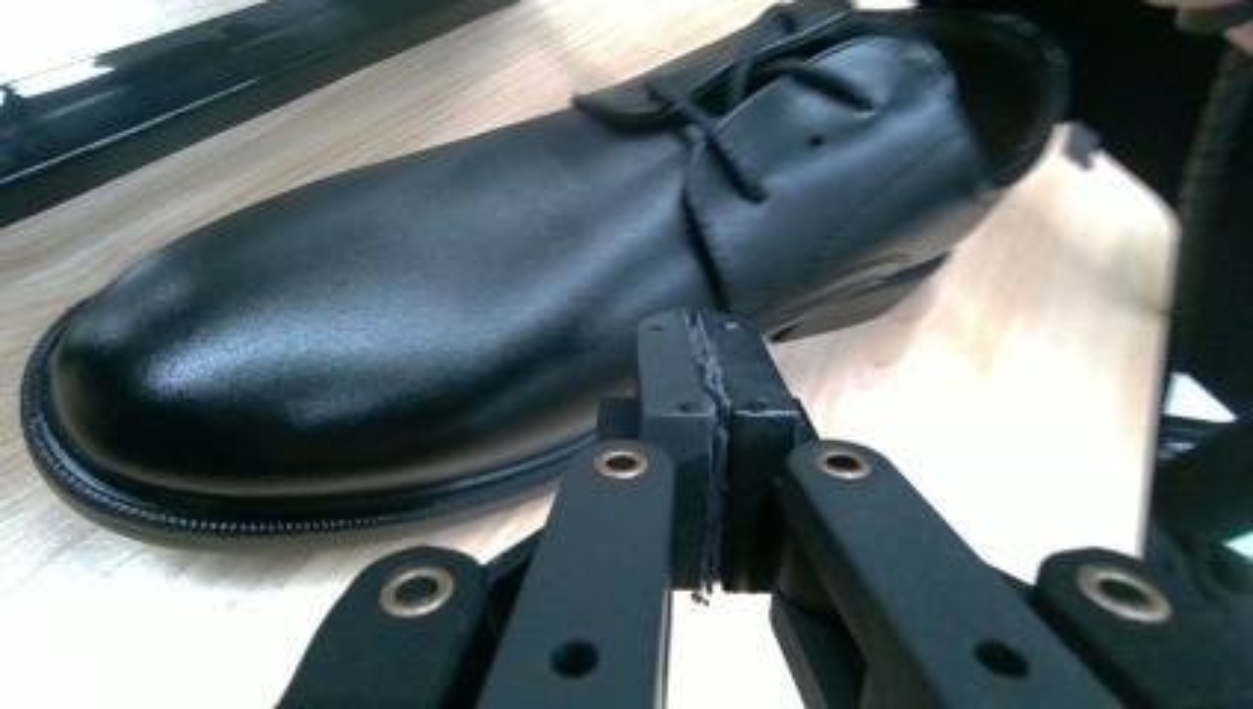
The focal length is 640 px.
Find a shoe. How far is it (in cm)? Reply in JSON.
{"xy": [338, 373], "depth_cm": 12.9}
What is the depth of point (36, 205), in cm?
16.2
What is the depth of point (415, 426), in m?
0.131
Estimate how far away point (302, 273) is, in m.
0.137
